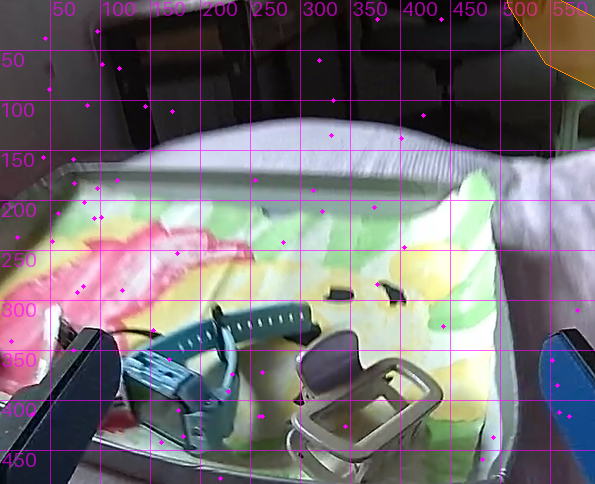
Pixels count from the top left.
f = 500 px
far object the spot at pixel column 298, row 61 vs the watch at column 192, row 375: The spot at pixel column 298, row 61.
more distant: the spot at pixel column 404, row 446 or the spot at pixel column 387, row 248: The spot at pixel column 387, row 248.
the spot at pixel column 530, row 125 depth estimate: 190.0 cm.
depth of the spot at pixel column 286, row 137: 54.3 cm.
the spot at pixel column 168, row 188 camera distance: 40.9 cm.
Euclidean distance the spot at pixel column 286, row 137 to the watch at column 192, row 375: 38.7 cm.
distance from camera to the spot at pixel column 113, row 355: 10.4 cm.
